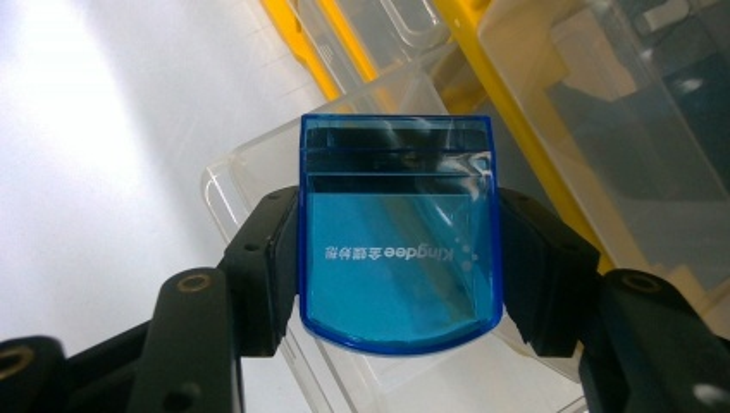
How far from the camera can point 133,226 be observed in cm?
29.0

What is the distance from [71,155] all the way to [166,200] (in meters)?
0.080

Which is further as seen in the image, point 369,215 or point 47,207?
point 47,207

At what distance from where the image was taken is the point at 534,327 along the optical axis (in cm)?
7.6

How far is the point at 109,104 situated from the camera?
29.7 cm

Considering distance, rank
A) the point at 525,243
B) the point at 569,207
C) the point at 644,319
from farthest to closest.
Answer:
the point at 569,207 > the point at 525,243 > the point at 644,319

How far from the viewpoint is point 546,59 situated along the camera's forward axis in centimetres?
10.4

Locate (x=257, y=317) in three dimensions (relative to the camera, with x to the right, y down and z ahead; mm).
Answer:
(-21, 22, 72)

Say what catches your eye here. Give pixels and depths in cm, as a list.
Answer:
- flat translucent blue plastic case (398, 236): 8.3 cm

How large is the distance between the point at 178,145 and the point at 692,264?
0.319 meters

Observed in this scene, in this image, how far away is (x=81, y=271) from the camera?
0.925 feet

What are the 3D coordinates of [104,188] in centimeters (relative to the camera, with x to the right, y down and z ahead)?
(-20.3, -1.4, 29.0)

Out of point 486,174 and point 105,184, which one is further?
point 105,184

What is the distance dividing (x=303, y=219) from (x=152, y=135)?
27.2cm

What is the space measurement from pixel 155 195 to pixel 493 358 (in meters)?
0.306

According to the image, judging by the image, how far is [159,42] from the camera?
307mm

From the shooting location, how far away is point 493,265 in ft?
0.274

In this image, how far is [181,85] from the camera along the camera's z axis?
306 millimetres
